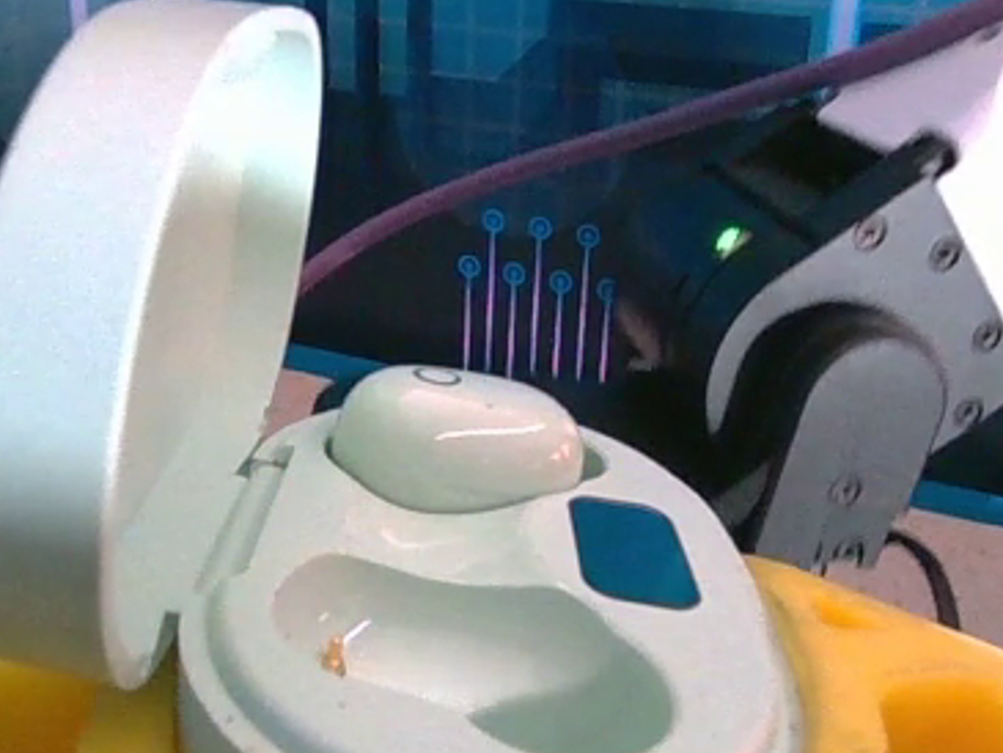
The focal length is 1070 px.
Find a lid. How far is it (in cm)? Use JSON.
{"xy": [114, 322], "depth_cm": 4.9}
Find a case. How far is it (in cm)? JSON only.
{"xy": [498, 680], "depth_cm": 6.6}
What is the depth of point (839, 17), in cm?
65.7
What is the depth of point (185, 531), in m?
0.072
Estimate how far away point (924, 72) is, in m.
0.233
